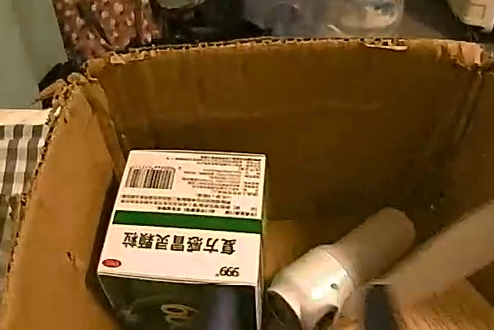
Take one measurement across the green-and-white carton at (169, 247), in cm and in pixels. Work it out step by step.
Real size ≈ 7.3 cm
Edges: (103, 245), (261, 252)
Apparent size = √((261 − 103)² + (252 − 245)²) = 158 px
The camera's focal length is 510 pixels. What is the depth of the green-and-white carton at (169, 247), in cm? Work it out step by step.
Distance from the camera = focal length × real size / apparent size = 510 × 7.3 / 158 = 23.6 cm
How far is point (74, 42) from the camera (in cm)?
136.4
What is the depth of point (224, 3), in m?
1.637
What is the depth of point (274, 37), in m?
1.493
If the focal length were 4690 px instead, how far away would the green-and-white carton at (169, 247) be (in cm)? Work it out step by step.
Distance from the camera = focal length × real size / apparent size = 4690 × 7.3 / 158 = 216.7 cm
